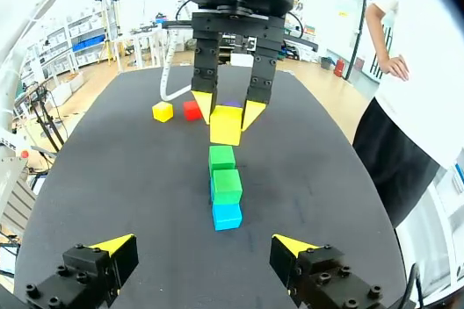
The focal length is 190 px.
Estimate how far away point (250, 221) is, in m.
0.24
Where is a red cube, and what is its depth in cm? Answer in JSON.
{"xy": [192, 112], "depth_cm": 36.2}
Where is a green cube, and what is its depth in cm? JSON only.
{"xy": [227, 185], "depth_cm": 20.3}
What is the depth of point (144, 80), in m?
0.52
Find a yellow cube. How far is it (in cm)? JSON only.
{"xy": [225, 118], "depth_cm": 17.9}
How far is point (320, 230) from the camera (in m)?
0.22
